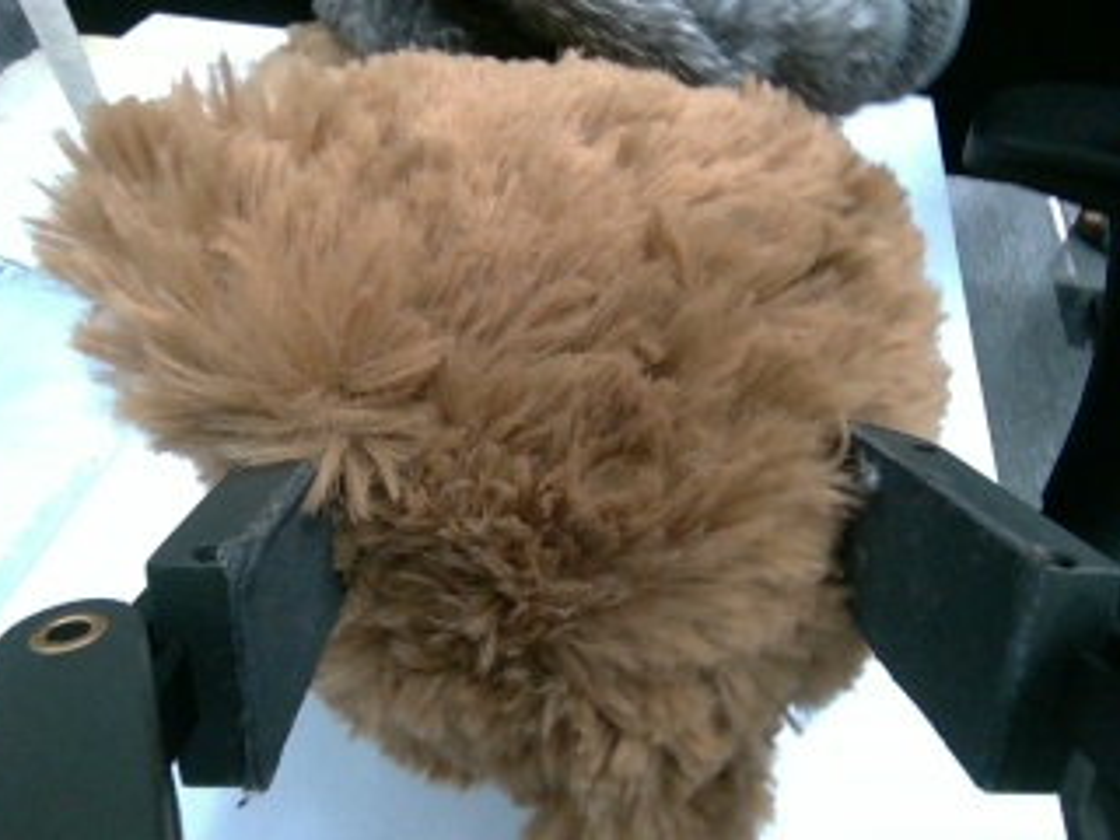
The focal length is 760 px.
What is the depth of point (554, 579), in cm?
8.7
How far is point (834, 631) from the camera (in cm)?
9.7
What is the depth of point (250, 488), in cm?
8.1
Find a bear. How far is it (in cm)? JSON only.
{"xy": [533, 404], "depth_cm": 8.6}
